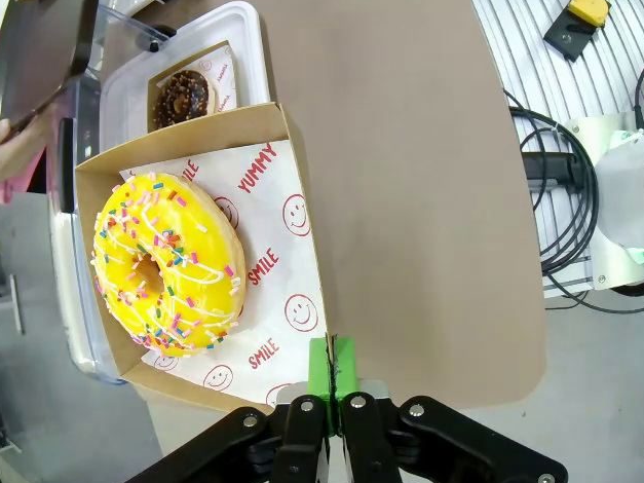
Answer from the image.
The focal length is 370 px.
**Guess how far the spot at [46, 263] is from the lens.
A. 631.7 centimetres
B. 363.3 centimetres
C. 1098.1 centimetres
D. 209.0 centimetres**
D

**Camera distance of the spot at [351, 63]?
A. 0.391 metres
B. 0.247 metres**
A

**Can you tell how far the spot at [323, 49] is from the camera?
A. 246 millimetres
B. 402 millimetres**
B

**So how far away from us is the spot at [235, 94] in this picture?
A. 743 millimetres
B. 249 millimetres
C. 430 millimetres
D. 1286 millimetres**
C

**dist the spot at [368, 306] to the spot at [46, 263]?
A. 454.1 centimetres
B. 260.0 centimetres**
B

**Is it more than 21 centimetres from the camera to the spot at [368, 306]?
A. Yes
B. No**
A

